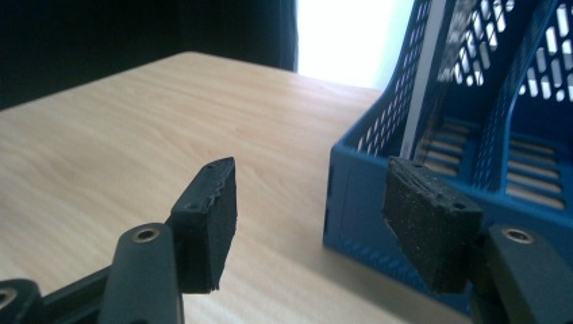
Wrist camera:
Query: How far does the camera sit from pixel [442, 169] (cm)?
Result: 28.9 centimetres
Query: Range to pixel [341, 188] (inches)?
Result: 7.2 inches
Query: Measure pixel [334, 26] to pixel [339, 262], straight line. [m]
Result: 1.747 metres
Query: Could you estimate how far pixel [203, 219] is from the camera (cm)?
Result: 6.8 centimetres
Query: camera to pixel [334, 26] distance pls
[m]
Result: 1.708 metres
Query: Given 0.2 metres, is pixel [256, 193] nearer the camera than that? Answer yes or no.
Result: No
